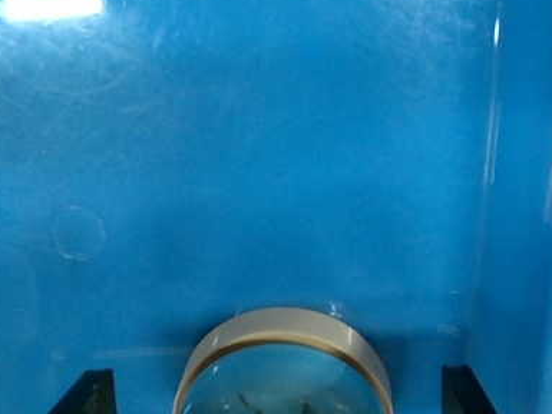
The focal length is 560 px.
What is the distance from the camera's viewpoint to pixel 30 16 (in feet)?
0.470

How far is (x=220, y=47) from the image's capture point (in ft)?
0.462

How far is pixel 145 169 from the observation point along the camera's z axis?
153 mm

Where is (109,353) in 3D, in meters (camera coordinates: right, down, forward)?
(-0.050, 0.044, 0.174)

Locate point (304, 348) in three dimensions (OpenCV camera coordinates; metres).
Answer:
(0.008, 0.037, 0.147)

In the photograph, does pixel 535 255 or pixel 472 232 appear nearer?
pixel 535 255

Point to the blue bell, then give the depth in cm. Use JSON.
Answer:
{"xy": [278, 413], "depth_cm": 13.6}

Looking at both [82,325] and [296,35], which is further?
[82,325]

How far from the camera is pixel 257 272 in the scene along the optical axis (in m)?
0.160

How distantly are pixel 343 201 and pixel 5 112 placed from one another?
9.4cm

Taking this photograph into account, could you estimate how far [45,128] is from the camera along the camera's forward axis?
0.501ft

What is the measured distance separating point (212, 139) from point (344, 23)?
0.046m

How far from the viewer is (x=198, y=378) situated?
0.152 metres

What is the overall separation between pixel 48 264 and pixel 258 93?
0.261 ft

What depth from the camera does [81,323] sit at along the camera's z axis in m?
0.171

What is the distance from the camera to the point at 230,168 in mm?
151

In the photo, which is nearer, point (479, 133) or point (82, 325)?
point (479, 133)
